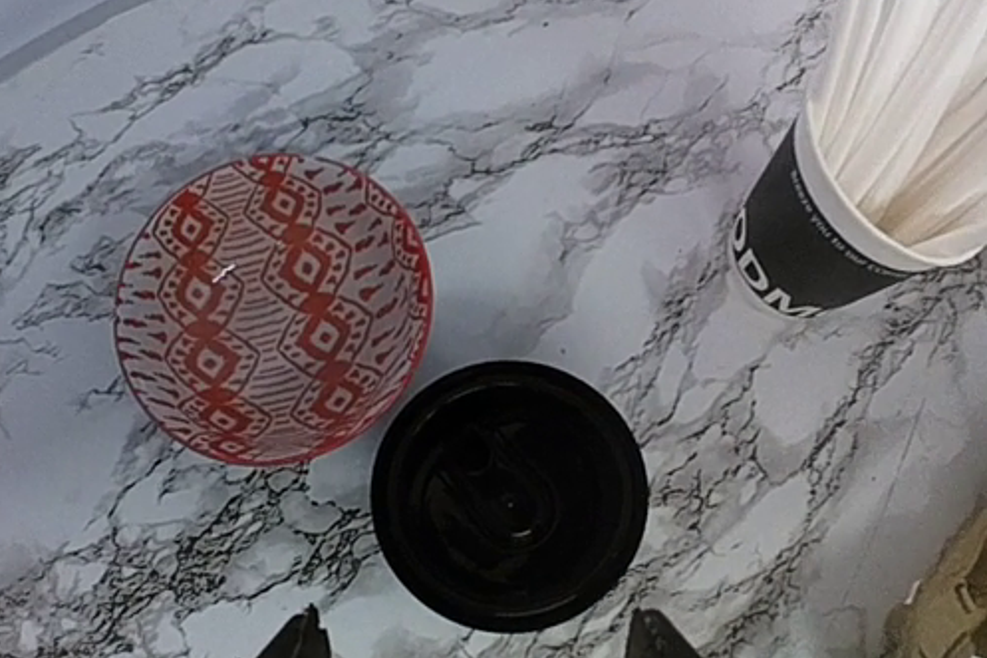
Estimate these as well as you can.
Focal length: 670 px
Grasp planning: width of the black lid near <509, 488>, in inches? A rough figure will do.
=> 4 in
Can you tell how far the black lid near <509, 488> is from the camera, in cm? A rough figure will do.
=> 23 cm
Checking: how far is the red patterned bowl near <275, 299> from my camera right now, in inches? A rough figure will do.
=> 11 in
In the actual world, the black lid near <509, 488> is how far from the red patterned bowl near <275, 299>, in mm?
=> 126 mm
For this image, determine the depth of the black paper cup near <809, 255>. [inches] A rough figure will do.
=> 9 in
